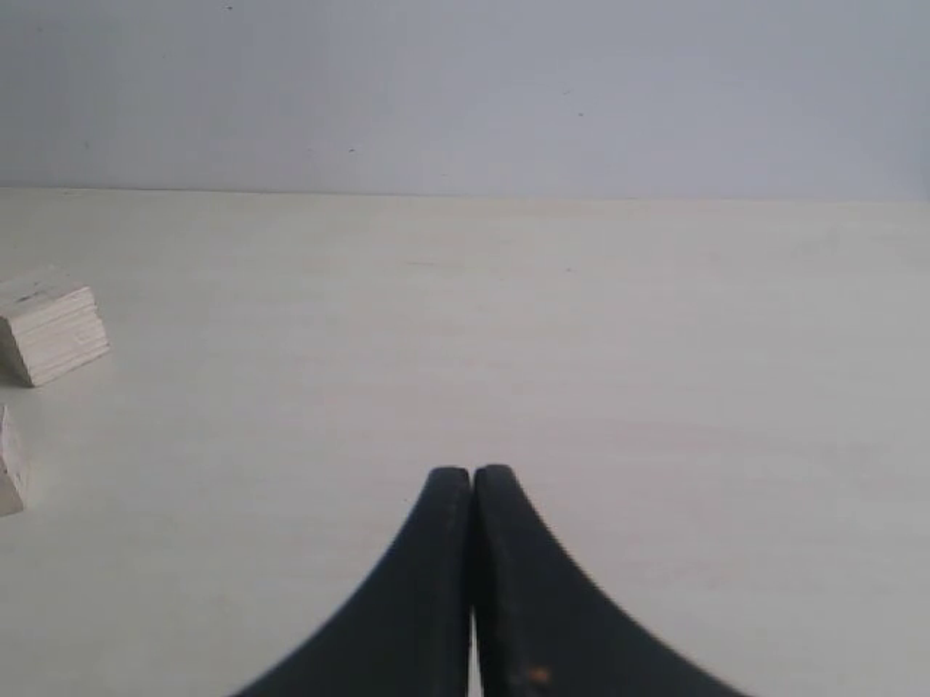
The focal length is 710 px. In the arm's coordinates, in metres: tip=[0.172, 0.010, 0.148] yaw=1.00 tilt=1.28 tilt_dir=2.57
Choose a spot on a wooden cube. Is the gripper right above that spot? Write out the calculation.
Wooden cube: pixel (51, 324)
Spot straight below the gripper: below the picture
Gap right in the picture ≈ -0.239 m
Gap up in the picture ≈ 0.265 m
Picture right, in the arm's axes = (cos(yaw), sin(yaw)) = (cos(1.00), sin(1.00)) = (0.540, 0.841)
Picture up, in the arm's axes = (-sin(yaw), cos(yaw)) = (-0.841, 0.540)
Move = gap right × picture right + gap up × picture up = -0.239 × (0.540, 0.841) + 0.265 × (-0.841, 0.540) = (-0.352, -0.058) m
Target = tip + move = (0.172, 0.010) + (-0.352, -0.058) = (-0.180, -0.048) m
Length of the move = √((-0.352)² + (-0.058)²) = 0.357 m
Lined up (within 0.02 m)? 0.357 ≥ 0.02, so no
